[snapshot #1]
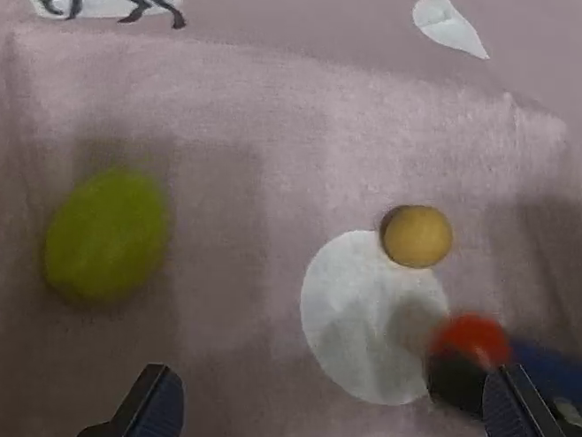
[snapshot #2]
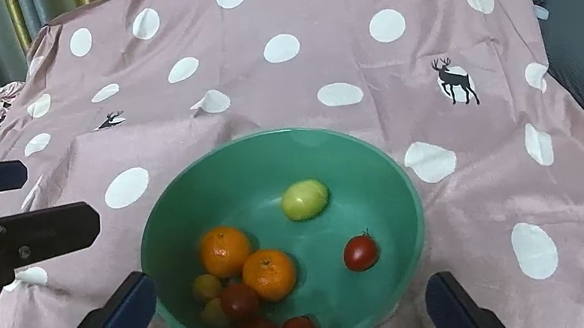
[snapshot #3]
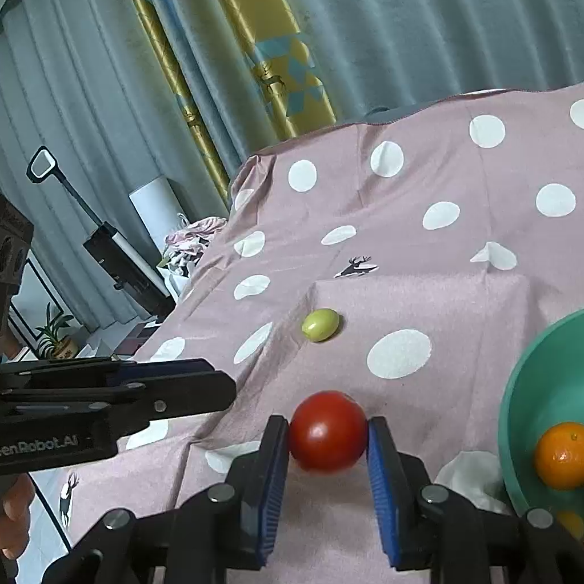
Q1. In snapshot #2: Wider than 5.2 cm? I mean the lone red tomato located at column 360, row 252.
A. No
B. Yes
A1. A

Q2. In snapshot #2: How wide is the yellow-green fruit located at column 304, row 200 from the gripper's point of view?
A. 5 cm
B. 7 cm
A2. A

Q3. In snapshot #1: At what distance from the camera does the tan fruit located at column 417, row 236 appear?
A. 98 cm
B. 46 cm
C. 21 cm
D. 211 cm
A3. C

